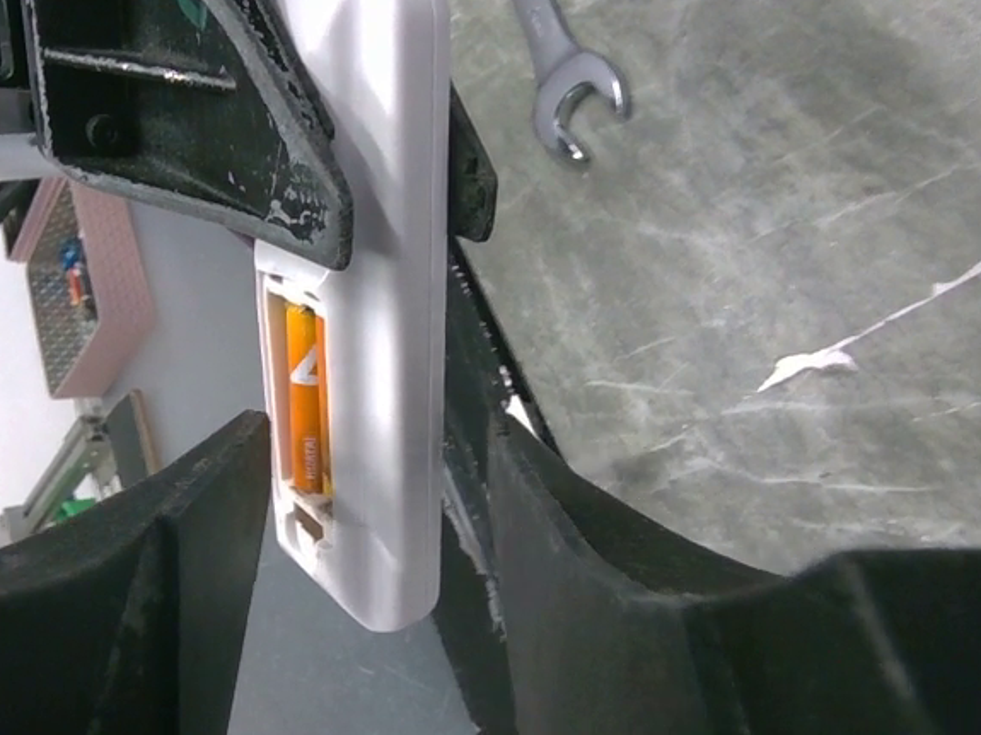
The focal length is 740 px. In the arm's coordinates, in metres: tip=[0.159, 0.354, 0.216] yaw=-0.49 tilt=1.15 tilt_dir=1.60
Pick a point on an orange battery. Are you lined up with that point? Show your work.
Orange battery: pixel (302, 360)
Spot straight below the gripper: (375, 425)
Error right in the picture ≈ -0.005 m
Error up in the picture ≈ 0.013 m
Picture right, in the arm's axes = (cos(yaw), sin(yaw)) = (cos(-0.49), sin(-0.49)) = (0.882, -0.471)
Picture up, in the arm's axes = (-sin(yaw), cos(yaw)) = (0.471, 0.882)
Move = error right × picture right + error up × picture up = -0.005 × (0.882, -0.471) + 0.013 × (0.471, 0.882) = (0.002, 0.014) m
New position = tip + move = (0.159, 0.354) + (0.002, 0.014) = (0.161, 0.368) m
Length of the move = √(0.002² + 0.014²) = 0.014 m
Lined up (within 0.02 m)? 0.014 < 0.02, so yes
